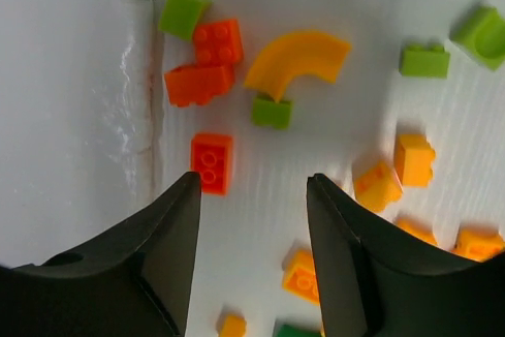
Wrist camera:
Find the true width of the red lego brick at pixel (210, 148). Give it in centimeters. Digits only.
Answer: 1.7
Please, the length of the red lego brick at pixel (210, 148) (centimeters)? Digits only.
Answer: 2.6
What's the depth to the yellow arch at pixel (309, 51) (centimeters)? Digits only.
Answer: 15.4
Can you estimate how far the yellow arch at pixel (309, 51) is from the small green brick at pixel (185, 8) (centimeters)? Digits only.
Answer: 4.9
